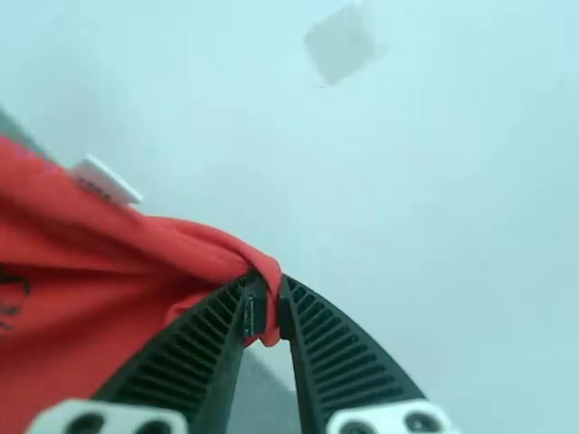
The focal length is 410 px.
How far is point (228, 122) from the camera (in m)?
0.467
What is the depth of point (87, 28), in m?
0.459
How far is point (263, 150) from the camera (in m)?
0.462
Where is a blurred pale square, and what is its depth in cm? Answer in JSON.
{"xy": [345, 41], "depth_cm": 42.3}
